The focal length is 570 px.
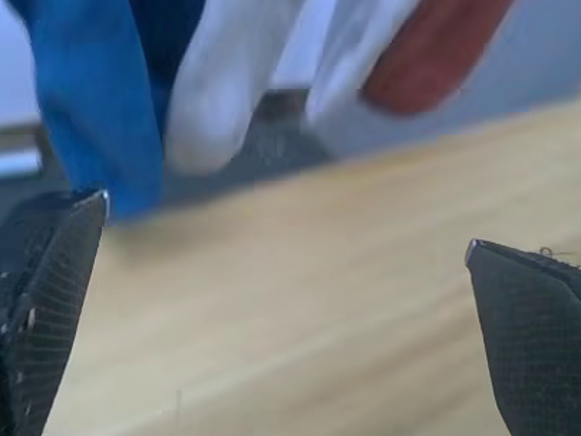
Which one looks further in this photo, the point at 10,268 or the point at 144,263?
the point at 144,263

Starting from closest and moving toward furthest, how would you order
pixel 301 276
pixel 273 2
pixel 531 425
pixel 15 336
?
1. pixel 15 336
2. pixel 531 425
3. pixel 273 2
4. pixel 301 276

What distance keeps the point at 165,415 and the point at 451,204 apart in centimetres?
20.1

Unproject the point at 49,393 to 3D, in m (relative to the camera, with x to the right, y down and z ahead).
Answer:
(-0.033, 0.024, 0.076)

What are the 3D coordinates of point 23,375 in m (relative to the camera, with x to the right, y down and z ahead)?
(-0.031, 0.019, 0.065)

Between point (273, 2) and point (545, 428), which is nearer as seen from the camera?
point (545, 428)

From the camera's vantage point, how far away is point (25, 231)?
0.243 ft

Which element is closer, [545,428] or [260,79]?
[545,428]

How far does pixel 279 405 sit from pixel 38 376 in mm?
196

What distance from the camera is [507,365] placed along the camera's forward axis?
3.69 inches

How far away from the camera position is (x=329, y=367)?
0.268 metres

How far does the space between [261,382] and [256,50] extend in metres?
0.147

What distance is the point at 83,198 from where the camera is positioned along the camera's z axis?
0.091 metres

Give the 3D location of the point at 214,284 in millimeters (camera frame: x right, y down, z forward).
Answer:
(-40, 35, 294)

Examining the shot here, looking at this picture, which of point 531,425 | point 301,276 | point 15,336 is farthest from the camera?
point 301,276

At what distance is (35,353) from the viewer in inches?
2.67

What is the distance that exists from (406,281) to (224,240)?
0.101 meters

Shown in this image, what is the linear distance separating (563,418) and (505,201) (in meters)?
0.286

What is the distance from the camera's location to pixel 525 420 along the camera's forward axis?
8.7 cm

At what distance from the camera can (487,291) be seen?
10.4cm

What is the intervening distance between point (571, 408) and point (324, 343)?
0.204m

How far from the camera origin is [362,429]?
0.823 ft

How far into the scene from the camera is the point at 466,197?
1.138ft
